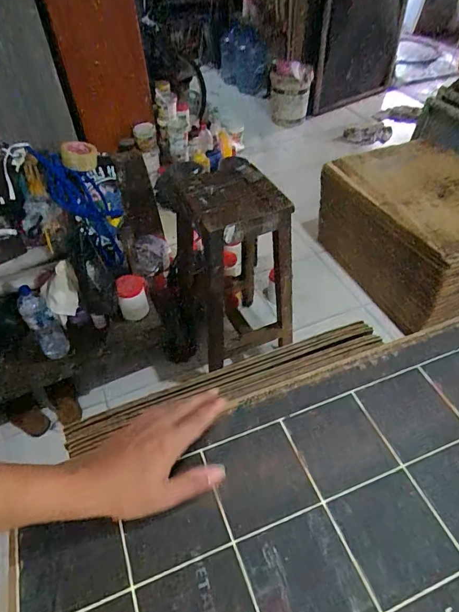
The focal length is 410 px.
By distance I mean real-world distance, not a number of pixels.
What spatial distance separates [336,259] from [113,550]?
71.96 inches

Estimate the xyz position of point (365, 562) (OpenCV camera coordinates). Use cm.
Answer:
(12.8, 24.2, 38.5)

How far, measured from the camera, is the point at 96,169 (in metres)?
1.199

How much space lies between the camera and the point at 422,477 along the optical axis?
43.4 centimetres

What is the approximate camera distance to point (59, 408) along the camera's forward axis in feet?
5.173

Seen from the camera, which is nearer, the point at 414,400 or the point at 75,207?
the point at 414,400

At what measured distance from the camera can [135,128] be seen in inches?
88.11

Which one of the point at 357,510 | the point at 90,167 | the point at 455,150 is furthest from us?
the point at 455,150

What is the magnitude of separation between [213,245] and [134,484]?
2.883ft

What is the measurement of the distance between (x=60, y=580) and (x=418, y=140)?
2.295 meters

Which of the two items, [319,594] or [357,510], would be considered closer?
[319,594]

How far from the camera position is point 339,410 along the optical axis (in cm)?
48.5

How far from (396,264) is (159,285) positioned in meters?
1.060

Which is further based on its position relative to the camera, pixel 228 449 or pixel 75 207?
pixel 75 207

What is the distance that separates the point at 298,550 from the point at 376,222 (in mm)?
1618

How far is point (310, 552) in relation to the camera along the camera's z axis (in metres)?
0.389

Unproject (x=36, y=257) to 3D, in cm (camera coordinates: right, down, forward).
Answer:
(-71.6, -17.9, 150.8)

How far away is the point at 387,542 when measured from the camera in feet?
1.298

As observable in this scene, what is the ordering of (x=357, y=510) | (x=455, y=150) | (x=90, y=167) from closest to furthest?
1. (x=357, y=510)
2. (x=90, y=167)
3. (x=455, y=150)

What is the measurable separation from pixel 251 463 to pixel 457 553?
0.212 m

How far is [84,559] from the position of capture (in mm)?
388

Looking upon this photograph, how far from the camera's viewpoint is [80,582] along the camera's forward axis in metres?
0.377

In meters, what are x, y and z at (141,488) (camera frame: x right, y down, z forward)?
(-0.087, 0.179, 0.401)
